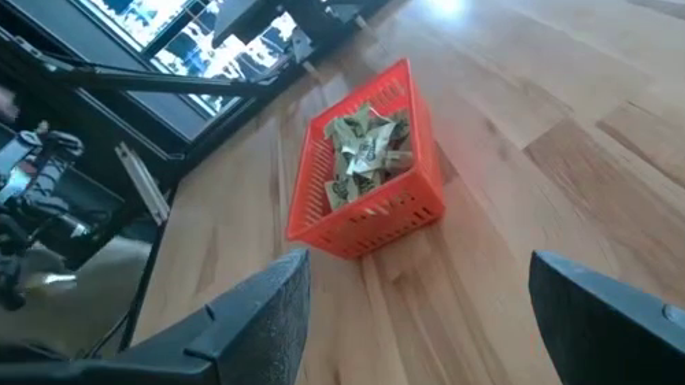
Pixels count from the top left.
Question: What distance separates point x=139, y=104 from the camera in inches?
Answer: 30.2 inches

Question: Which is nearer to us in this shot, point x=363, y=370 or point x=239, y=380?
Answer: point x=239, y=380

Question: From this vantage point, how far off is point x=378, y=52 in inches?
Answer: 22.5 inches

